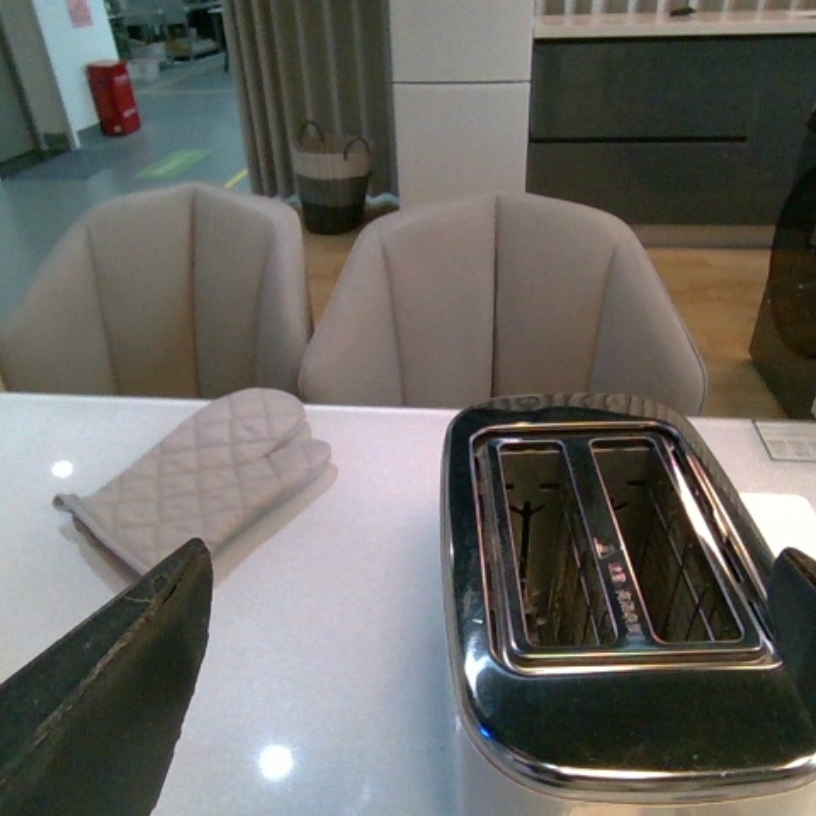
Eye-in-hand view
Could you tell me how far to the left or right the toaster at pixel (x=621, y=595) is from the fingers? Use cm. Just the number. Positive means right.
+7.4
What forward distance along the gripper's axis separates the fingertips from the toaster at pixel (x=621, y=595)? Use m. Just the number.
0.143
